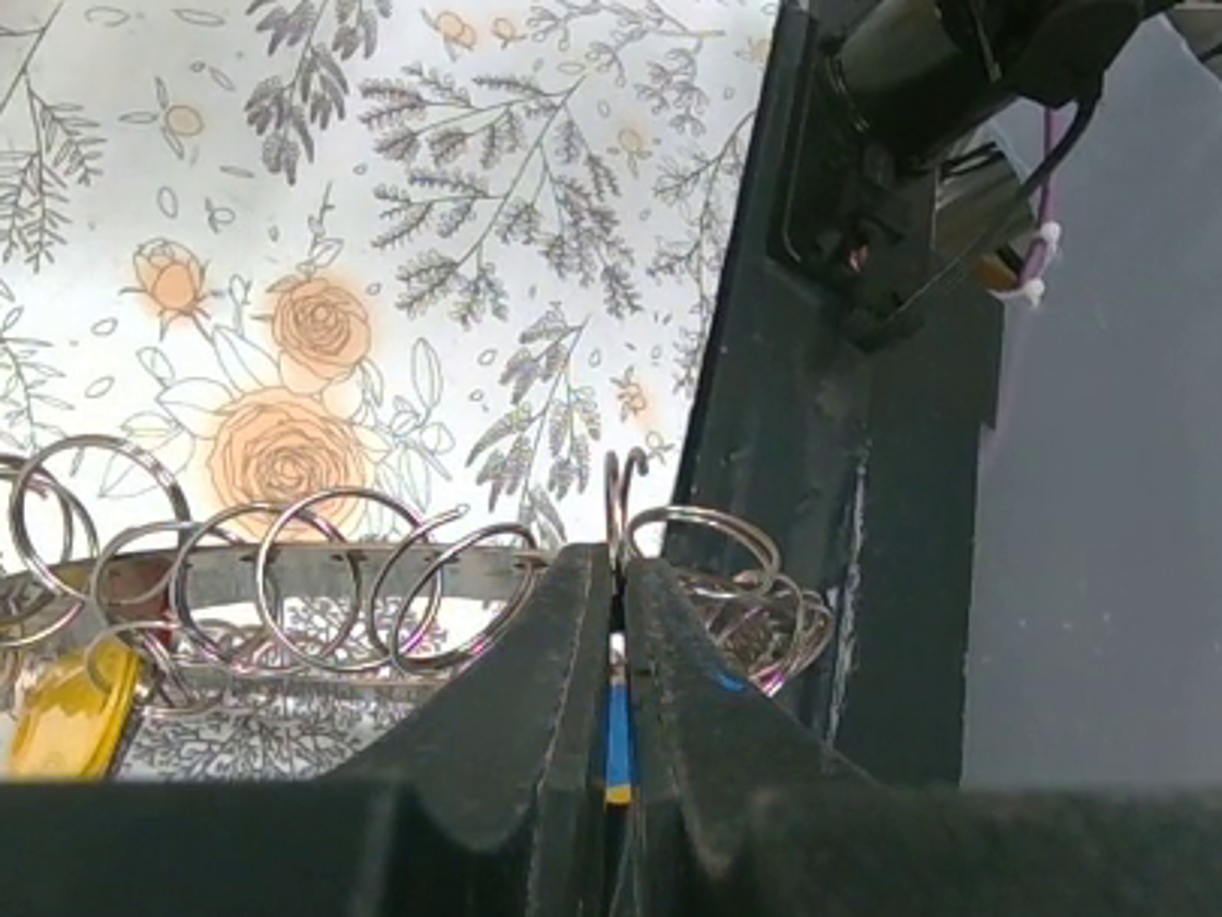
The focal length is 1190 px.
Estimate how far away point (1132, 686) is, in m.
0.447
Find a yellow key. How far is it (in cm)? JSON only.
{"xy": [70, 725], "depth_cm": 23.7}
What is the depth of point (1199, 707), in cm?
46.7
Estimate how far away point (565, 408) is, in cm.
34.5
